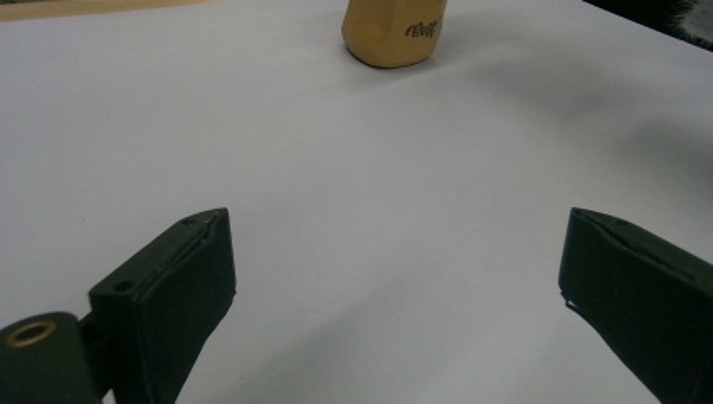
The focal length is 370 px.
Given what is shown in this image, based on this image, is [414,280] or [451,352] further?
[414,280]

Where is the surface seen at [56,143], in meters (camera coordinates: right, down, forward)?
(-0.166, -0.032, 0.200)

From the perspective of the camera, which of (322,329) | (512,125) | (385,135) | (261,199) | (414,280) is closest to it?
(322,329)

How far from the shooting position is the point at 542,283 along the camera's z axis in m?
0.178

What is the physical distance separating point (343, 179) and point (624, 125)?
0.248 m

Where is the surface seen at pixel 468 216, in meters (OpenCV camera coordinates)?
(0.062, 0.008, 0.203)

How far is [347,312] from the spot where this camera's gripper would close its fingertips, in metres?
0.059

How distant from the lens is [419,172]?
22.3cm

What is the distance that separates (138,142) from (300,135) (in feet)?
0.306

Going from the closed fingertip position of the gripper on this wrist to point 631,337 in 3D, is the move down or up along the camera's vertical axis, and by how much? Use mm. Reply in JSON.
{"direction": "down", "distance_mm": 20}

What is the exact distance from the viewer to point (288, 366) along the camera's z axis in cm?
13.7

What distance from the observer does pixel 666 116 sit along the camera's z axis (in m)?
0.317

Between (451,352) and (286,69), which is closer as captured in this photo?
(451,352)

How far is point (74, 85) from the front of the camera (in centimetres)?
23.8

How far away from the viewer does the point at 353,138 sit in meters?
0.237

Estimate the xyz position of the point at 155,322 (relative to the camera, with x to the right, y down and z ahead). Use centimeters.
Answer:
(-3.4, 2.0, 6.2)

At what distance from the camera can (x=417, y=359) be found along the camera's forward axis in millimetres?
145

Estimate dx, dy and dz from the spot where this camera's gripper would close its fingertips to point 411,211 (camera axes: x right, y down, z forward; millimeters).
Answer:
(20, -3, 87)

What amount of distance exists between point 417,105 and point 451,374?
19.4 cm

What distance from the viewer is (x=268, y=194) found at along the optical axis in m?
0.195

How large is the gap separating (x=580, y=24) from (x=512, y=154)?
1.108 feet

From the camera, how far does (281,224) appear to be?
182mm

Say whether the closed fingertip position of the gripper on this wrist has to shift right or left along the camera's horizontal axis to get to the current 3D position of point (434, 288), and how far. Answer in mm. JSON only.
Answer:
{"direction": "right", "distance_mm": 26}

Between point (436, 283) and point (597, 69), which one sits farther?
point (597, 69)

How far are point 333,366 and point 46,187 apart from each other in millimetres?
165

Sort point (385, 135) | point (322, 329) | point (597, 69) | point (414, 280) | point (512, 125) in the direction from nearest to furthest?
1. point (322, 329)
2. point (414, 280)
3. point (385, 135)
4. point (512, 125)
5. point (597, 69)

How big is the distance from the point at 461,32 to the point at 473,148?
0.206 m
